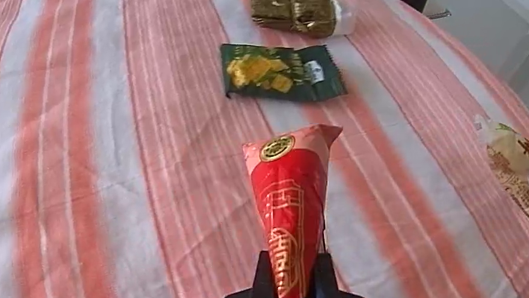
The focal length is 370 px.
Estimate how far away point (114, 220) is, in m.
0.18
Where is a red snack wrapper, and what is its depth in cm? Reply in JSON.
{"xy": [291, 193], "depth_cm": 10.3}
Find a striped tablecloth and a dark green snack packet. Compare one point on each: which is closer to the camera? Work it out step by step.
Striped tablecloth: pixel (29, 139), depth: about 18.9 cm
Dark green snack packet: pixel (279, 73), depth: about 25.2 cm
Comparison: 18.9 < 25.2
Closer to the camera: striped tablecloth
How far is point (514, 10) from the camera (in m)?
1.95
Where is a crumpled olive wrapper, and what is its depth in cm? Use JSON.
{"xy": [297, 11], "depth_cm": 30.0}
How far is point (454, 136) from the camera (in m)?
0.27
